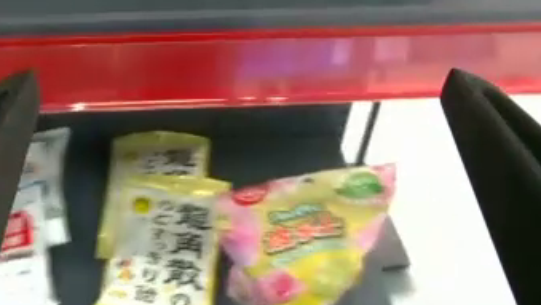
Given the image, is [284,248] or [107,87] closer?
[107,87]

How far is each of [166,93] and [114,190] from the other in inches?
16.93

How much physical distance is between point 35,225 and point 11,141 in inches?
21.66

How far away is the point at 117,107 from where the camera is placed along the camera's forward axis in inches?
10.52

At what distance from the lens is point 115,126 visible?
2.389 feet

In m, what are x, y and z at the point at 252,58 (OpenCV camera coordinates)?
(-0.009, -0.048, 0.268)

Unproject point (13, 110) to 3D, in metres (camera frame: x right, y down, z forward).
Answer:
(-0.053, -0.008, 0.102)

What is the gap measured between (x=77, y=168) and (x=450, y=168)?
3.717 ft

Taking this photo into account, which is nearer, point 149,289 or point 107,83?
point 107,83

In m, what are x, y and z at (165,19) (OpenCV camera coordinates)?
(-0.053, -0.066, 0.256)

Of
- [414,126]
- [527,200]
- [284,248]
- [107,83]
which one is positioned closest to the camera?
[527,200]

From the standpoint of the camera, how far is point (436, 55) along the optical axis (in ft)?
0.94

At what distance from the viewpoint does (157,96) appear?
26.7 cm

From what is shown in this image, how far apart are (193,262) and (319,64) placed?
0.40 m

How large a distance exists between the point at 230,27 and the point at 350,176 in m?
0.26

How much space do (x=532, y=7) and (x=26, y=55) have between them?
0.26m

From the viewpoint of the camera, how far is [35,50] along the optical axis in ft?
0.80

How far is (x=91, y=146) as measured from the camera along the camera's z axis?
71.7 cm

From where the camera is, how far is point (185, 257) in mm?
619

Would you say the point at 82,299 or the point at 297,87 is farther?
the point at 82,299

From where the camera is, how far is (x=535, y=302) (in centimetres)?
9.9

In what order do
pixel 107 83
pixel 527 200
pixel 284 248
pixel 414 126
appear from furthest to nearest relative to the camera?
1. pixel 414 126
2. pixel 284 248
3. pixel 107 83
4. pixel 527 200

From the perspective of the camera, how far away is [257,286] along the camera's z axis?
563mm
